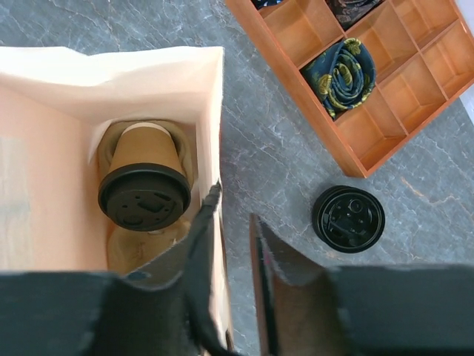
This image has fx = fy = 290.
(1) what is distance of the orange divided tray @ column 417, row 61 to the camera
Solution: Roughly 41.1 cm.
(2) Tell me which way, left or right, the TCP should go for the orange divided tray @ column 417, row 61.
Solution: Right.
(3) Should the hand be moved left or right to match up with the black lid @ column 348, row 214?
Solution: Right.
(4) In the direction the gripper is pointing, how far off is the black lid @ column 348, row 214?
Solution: Roughly 14.2 cm.
